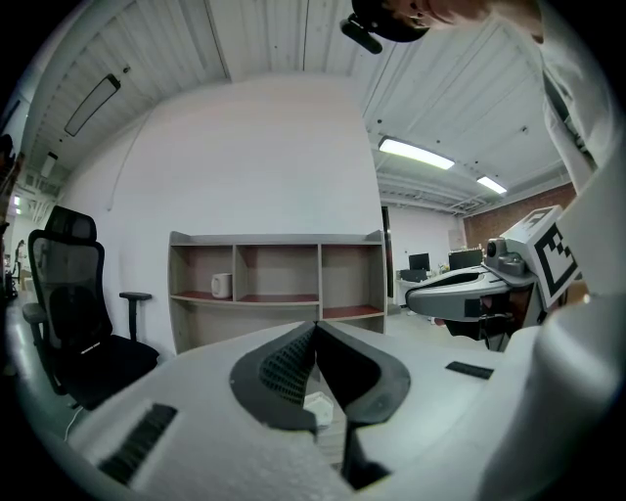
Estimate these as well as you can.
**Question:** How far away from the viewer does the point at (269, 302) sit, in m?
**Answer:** about 0.487 meters

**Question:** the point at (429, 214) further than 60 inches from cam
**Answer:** yes

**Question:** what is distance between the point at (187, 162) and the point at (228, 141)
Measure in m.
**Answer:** about 0.282 meters

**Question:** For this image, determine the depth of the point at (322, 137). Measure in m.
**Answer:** about 0.726 meters

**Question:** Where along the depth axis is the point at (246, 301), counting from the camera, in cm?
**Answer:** about 48.0 centimeters

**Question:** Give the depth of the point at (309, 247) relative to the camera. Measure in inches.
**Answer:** about 24.4 inches

